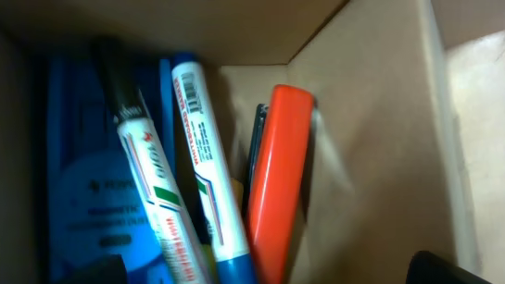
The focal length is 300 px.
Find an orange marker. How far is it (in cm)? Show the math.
Position in the image: (283, 147)
Edges: (260, 276), (292, 87)
Apparent size = √((292 - 260)² + (276 - 87)²) = 192 px
Real size ≈ 8.9 cm
Depth = focal length · real size / apparent size = 300 · 8.9 / 192 = 13.9 cm
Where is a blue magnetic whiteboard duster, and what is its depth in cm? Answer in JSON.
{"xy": [97, 216], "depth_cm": 12.7}
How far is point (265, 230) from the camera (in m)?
0.136
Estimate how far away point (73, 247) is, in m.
0.123
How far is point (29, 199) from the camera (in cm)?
12.3
